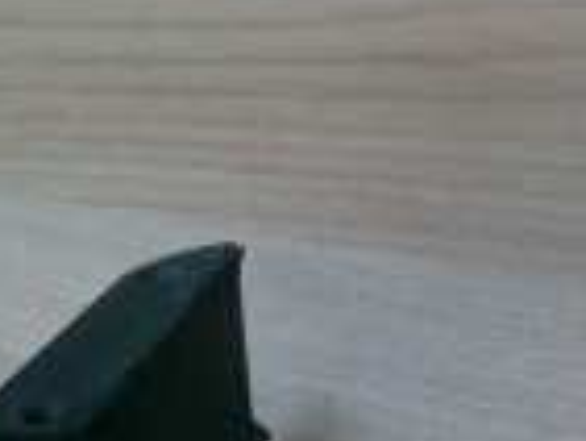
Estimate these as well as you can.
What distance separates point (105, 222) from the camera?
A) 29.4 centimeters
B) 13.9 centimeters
B) 13.9 centimeters
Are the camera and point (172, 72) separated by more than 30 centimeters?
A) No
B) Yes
A) No
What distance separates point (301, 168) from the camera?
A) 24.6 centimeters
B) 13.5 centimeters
B) 13.5 centimeters
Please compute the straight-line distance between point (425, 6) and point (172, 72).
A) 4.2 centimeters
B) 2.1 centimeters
A) 4.2 centimeters
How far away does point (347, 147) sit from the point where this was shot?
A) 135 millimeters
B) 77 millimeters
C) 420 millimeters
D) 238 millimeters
A) 135 millimeters
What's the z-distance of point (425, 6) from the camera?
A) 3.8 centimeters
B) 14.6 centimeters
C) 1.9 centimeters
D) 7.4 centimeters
B) 14.6 centimeters
